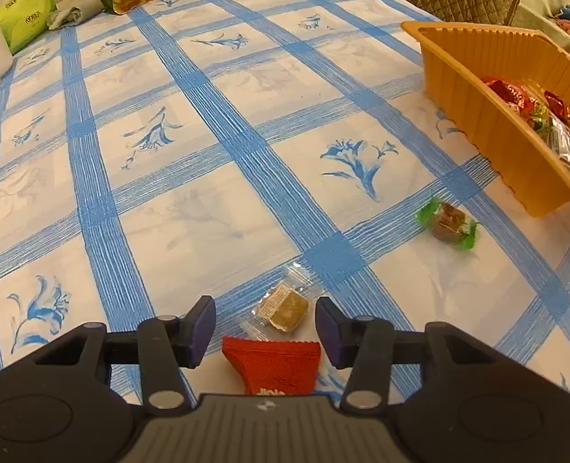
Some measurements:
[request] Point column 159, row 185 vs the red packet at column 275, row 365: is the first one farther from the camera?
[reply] yes
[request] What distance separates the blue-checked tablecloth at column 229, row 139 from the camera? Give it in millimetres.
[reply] approximately 247 mm
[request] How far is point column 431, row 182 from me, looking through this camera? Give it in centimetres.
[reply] approximately 22.8 cm
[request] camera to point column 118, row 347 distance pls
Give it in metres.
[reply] approximately 0.087 m
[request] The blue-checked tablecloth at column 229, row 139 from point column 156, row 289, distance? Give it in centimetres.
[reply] approximately 12.6 cm
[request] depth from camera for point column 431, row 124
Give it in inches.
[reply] approximately 10.4 in
